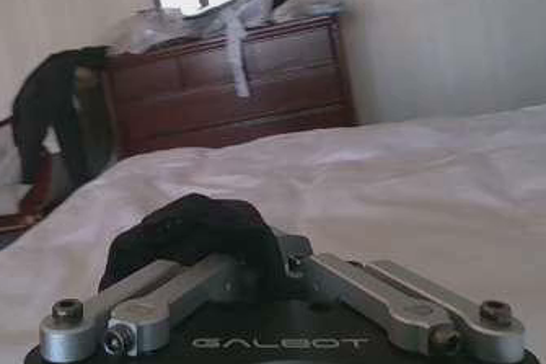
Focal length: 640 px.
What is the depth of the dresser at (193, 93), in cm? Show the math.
Physical size ≈ 113.3 cm
Opposite edges: (111, 107), (346, 69)
Size in pixels = √((346 - 111)² + (107 - 69)²) = 238 px
Depth = focal length · physical size / size in pixels = 640 · 113.3 / 238 = 304.7 cm
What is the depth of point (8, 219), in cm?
294.5
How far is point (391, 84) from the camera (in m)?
3.27
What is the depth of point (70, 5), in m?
3.54
